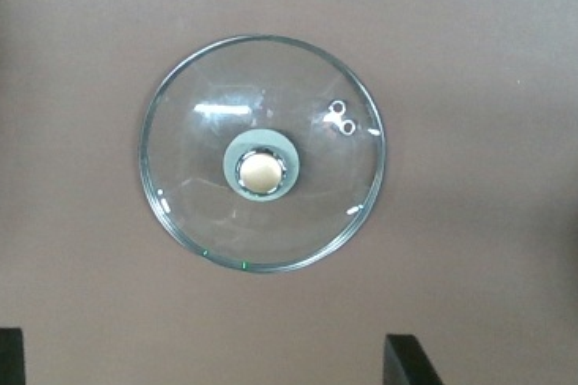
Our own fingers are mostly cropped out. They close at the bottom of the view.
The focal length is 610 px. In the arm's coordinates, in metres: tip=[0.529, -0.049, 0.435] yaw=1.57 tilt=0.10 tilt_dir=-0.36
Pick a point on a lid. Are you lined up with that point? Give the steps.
Lid: at (264, 138)
Going straight down, the gripper lands at: (249, 117)
Offset right in the picture ≈ 0.014 m
Offset up in the picture ≈ -0.016 m
Picture right, in the arm's axes = (cos(yaw), sin(yaw)) = (cos(1.57), sin(1.57)) = (0.001, 1.000)
Picture up, in the arm's axes = (-sin(yaw), cos(yaw)) = (-1.000, 0.001)
Move = offset right × picture right + offset up × picture up = 0.014 × (0.001, 1.000) + (-0.016) × (-1.000, 0.001) = (0.016, 0.014) m
Target = tip + move = (0.529, -0.049) + (0.016, 0.014) = (0.545, -0.035) m
Length of the move = √(0.016² + 0.014²) = 0.021 m
Lined up (within 0.02 m)? 0.021 ≥ 0.02, so no
